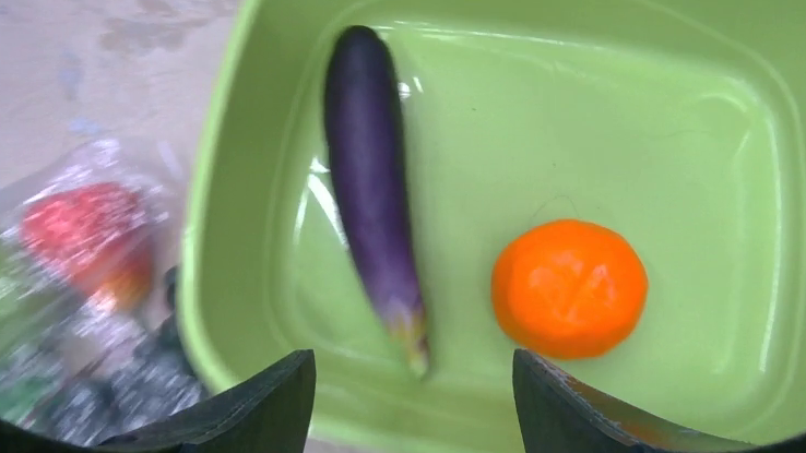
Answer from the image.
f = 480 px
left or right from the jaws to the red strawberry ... left
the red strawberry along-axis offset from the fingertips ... 4 inches
